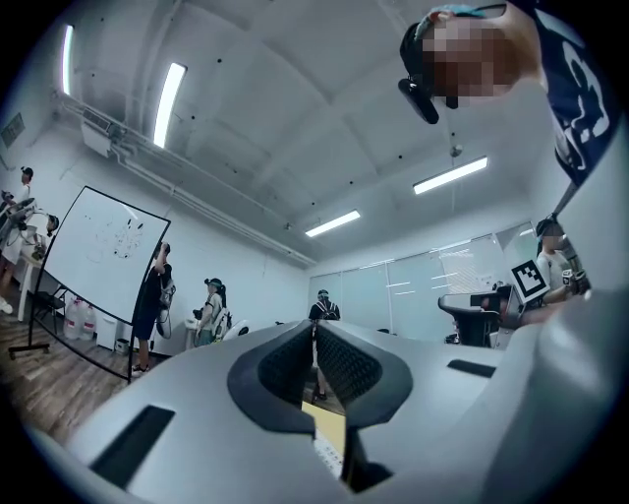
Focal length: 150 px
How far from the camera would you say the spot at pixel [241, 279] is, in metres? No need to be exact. 3.14
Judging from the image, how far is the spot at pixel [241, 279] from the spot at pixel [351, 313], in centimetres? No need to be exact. 260
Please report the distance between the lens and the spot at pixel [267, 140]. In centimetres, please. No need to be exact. 227
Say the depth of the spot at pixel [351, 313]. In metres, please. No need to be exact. 3.13
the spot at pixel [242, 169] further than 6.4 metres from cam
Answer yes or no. No.
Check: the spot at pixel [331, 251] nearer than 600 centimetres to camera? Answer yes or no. Yes.
